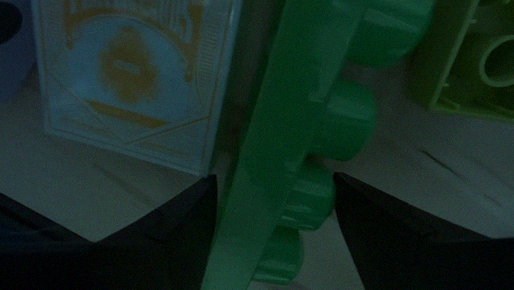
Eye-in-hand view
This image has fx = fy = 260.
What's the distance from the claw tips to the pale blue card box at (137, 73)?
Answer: roughly 3 inches
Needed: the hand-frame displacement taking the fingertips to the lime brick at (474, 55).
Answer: right 2 inches, up 2 inches, back 1 inch
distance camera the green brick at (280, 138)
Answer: roughly 3 inches
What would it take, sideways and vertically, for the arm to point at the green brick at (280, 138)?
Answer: left 0 inches, up 1 inch
